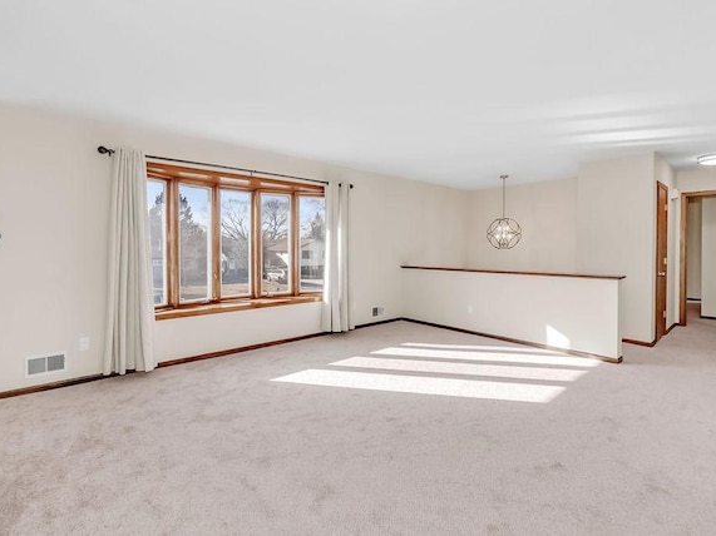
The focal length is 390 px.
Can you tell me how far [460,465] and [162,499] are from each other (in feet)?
5.01

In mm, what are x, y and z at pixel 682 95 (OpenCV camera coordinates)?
(2447, -1300, 2958)

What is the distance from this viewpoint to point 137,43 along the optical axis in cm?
224

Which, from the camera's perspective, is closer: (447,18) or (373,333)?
(447,18)

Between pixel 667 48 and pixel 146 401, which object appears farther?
pixel 146 401

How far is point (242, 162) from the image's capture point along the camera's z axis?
445 cm

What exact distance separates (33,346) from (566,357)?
5103mm

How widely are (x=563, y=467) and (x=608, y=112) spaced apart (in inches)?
112

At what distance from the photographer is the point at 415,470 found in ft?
6.91

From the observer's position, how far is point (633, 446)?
2.35 meters

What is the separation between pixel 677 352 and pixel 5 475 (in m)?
5.97

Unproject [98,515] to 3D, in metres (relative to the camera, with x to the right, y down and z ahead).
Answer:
(-1.16, 1.11, 1.74)

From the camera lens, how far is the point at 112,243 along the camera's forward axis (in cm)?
351

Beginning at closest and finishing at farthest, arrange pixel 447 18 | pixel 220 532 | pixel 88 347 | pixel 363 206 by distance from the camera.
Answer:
pixel 220 532 < pixel 447 18 < pixel 88 347 < pixel 363 206

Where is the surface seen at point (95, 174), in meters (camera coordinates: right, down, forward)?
(-2.37, -0.84, 3.51)

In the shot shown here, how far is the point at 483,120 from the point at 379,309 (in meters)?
3.30

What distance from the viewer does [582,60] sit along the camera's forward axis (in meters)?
2.43

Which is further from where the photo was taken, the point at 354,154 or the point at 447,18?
the point at 354,154

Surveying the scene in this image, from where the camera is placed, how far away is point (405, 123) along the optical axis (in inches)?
144

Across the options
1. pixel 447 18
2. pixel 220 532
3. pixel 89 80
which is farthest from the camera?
pixel 89 80

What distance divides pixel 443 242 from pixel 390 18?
210 inches

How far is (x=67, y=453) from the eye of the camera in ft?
7.39

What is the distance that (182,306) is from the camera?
4.34m
